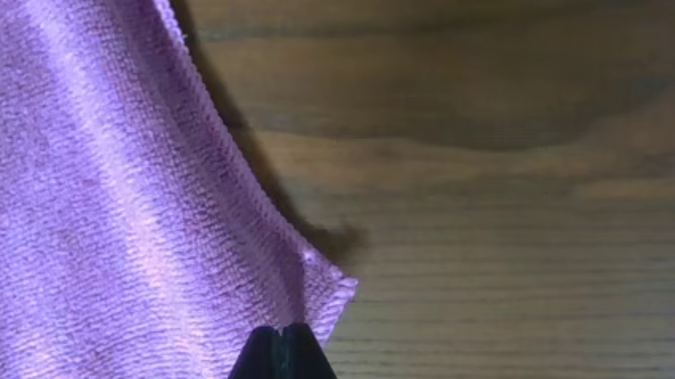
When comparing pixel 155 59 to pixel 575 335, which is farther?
pixel 575 335

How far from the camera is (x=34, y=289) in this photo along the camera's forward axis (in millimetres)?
151

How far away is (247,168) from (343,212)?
3.2cm

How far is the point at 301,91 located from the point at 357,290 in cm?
6.3

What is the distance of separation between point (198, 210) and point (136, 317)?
0.041m

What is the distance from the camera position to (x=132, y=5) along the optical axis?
0.144 metres

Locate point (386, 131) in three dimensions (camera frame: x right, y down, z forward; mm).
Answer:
(14, -17, 156)

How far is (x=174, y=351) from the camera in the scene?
153 mm

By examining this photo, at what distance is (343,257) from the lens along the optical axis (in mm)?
160

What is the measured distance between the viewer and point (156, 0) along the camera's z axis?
145mm

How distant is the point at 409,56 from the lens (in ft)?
0.507

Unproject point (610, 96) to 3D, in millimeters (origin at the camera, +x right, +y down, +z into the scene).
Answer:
(79, -28, 161)

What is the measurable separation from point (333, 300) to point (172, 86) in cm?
8.0

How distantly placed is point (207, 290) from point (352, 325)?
47 mm

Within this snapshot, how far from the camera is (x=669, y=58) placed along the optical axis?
6.34 inches

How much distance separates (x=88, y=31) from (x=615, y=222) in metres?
0.165

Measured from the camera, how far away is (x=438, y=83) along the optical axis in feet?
0.512

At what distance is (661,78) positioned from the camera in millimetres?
162

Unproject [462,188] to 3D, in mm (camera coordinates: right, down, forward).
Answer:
(37, 0, 160)
